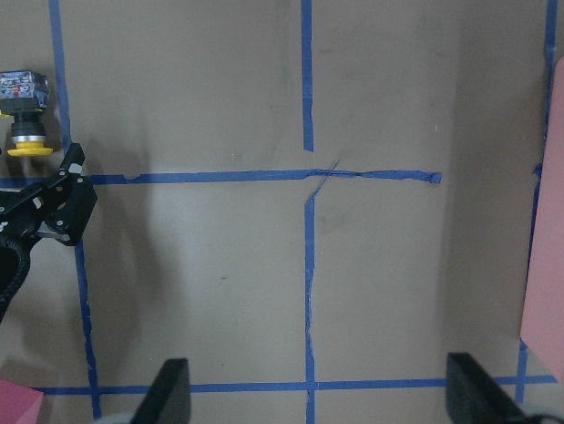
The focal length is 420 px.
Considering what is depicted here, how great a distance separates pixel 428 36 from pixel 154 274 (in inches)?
14.36

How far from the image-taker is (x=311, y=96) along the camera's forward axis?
0.417 metres

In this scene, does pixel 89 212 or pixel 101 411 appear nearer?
pixel 89 212

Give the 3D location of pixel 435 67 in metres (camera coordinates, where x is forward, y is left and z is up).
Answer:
(0.412, -0.149, 0.140)

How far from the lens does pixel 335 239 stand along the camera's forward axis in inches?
17.34

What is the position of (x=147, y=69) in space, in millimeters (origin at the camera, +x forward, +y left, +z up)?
(414, 132, 139)

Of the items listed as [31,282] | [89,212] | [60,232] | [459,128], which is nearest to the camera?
[60,232]

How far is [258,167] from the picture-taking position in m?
0.429

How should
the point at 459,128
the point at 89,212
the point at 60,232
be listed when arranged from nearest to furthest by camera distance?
the point at 60,232 → the point at 89,212 → the point at 459,128

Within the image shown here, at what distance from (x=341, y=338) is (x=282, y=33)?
0.319m

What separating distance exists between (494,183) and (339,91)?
18.4 cm

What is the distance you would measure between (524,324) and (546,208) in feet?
0.417

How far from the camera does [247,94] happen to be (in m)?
0.417

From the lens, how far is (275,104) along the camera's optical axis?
1.372ft

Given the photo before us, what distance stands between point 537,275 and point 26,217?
47.8 centimetres

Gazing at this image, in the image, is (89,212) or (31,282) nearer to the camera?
(89,212)

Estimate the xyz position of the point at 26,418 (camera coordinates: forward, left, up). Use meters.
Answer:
(0.456, 0.277, -0.224)

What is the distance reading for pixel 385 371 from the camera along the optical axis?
464mm

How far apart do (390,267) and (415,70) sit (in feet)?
0.655

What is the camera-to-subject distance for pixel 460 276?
446 mm

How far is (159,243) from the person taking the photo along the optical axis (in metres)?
0.442

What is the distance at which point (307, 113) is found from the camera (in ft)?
1.377
